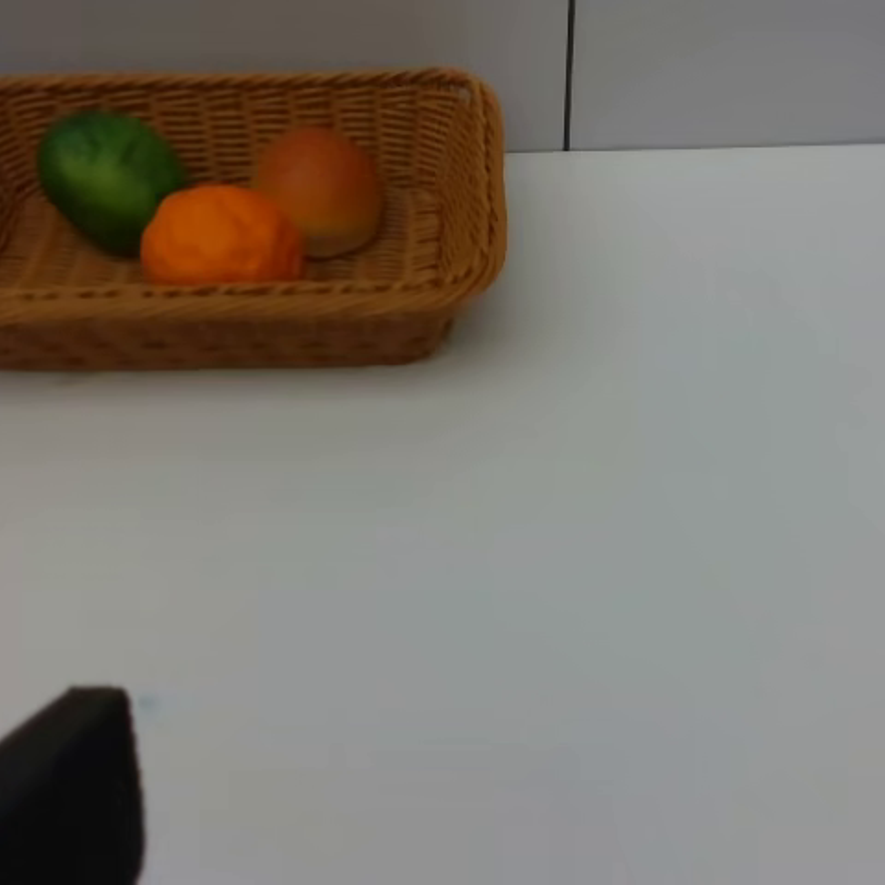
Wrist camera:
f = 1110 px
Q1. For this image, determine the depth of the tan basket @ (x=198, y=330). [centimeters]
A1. Around 50.7 cm.

